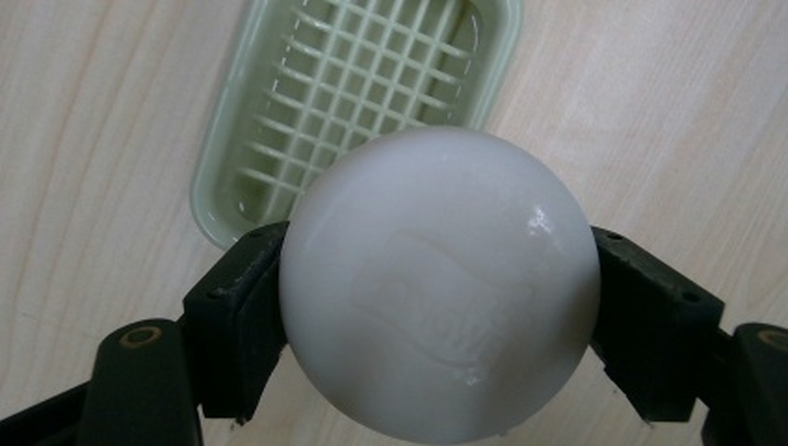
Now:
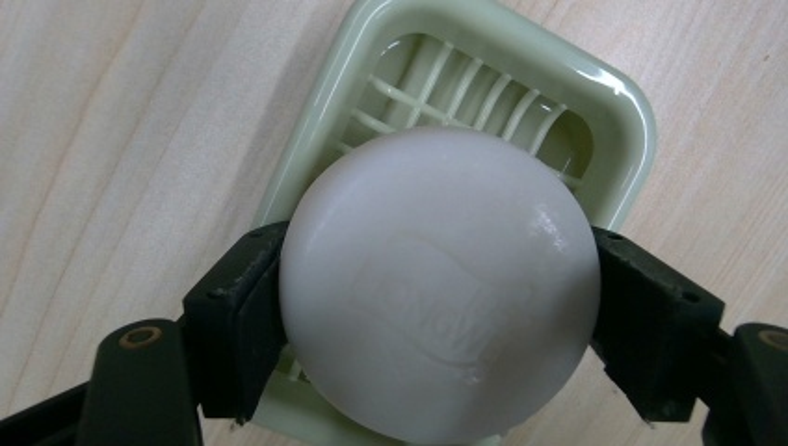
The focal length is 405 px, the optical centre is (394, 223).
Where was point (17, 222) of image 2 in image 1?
[51, 126]
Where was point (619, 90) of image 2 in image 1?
out of view
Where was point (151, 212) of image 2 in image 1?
[152, 113]
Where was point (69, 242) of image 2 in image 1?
[90, 141]
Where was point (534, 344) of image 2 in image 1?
moved
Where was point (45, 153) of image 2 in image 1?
[69, 69]
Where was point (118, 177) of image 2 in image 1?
[125, 86]
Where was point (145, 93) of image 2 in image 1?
[142, 17]
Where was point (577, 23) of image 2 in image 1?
out of view
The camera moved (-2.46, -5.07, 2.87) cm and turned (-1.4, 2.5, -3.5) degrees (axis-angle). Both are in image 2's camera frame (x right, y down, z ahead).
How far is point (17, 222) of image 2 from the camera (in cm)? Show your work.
In image 1: (51, 126)
Lens distortion: small
Corrected for the turn = (51, 126) rotated by (1.4, -2.5, 3.5) degrees = (24, 89)
Shift in y = 89 - 222 = -133 px
Pixels from centre = 89 - 223 = -134 px
Depth = (focal length · move down - pixels from centre · move ahead) / shift = (405 · (-5.07) - (-134) · 2.87) / (-133) = (-2053.35 - (-384.58)) / (-133) = -1668.77 / (-133) = 12.5 cm
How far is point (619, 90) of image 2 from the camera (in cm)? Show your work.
In image 1: out of view, so can't triangulate
Estimated depth ≈ 10.1 cm
